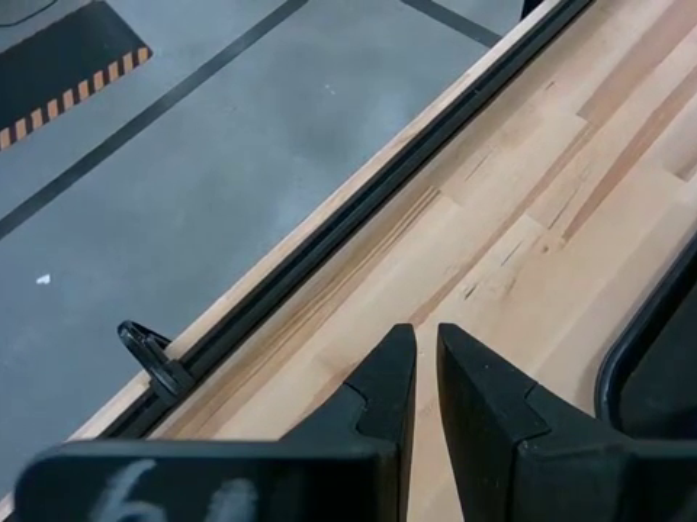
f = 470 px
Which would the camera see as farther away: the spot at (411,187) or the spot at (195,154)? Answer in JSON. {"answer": "spot at (195,154)"}
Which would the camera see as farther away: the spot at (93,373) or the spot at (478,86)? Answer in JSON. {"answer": "spot at (93,373)"}
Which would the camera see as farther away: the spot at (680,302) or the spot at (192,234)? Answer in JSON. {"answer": "spot at (192,234)"}
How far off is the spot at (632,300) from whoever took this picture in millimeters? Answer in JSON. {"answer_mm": 344}
